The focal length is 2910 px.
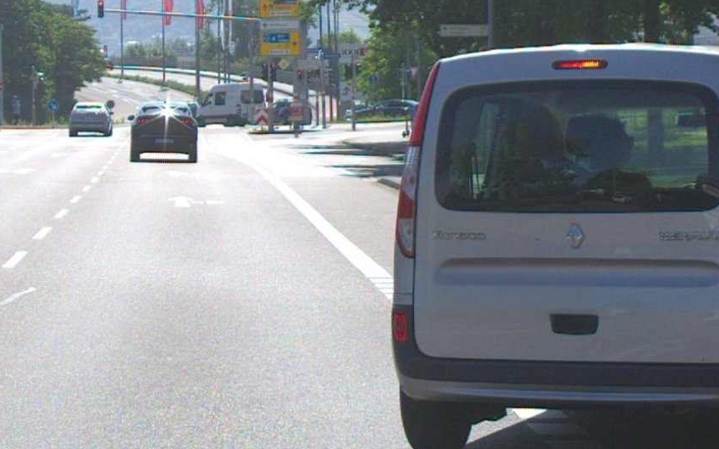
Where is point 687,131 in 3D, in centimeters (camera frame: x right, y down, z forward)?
(133, -38, 1190)

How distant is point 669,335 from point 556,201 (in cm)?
71

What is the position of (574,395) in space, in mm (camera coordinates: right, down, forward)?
(864, 685, 11840)

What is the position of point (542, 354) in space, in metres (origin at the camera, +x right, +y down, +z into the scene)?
(0.74, 0.53, 11.95)

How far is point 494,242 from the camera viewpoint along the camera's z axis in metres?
12.0

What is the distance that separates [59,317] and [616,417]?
28.4 feet

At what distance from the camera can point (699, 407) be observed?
11.7 m

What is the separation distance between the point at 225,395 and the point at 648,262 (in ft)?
13.3

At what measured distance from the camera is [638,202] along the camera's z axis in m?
11.9

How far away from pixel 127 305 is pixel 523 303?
35.3ft

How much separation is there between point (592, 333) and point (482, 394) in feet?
1.68

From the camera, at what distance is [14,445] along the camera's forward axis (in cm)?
1303

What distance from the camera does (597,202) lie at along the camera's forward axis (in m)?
12.0

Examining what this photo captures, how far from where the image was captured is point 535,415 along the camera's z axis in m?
12.7

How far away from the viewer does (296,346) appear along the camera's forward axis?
1857 cm

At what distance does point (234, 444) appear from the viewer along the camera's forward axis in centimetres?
1321

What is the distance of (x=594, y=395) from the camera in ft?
38.8

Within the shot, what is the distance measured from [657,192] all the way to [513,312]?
0.77 m
